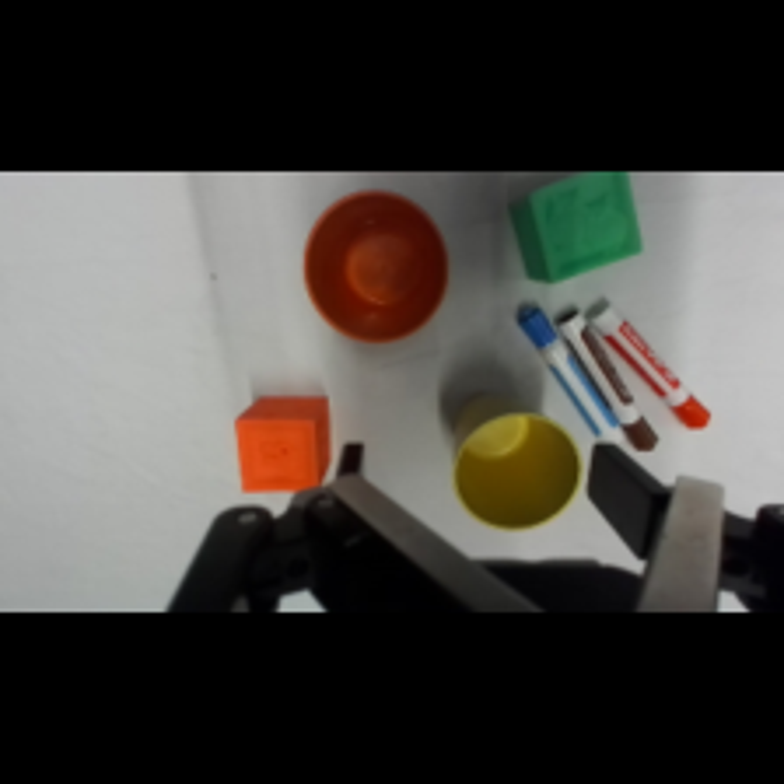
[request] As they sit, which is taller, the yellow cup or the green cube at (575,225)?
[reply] yellow cup
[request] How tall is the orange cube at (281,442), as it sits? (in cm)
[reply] 5.2
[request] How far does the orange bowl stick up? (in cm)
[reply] 7.1
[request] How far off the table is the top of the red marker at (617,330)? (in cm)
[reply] 1.6
